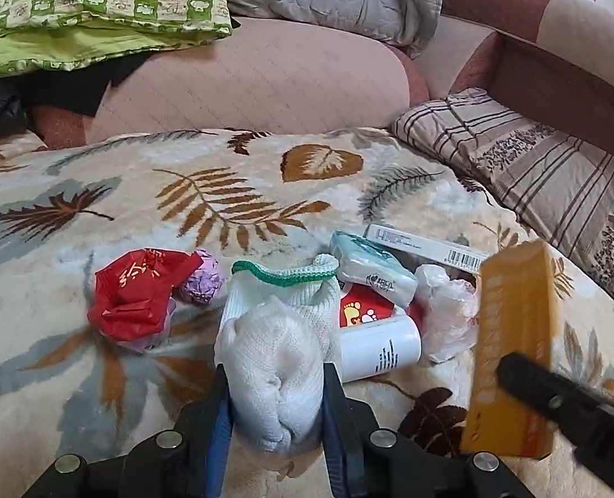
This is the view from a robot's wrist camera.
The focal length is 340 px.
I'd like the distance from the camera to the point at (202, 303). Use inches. The z-distance from the camera to the point at (202, 303) is 8.2 in.
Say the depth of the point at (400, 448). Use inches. The distance from the camera to the point at (400, 448) is 2.8 in.
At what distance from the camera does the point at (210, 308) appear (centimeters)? The distance from the camera to the point at (210, 308) is 20.8 cm.
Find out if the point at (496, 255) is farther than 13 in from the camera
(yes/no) no
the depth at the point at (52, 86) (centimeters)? The estimated depth of the point at (52, 86) from the camera is 35.9 cm.
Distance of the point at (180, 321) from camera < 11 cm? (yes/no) no
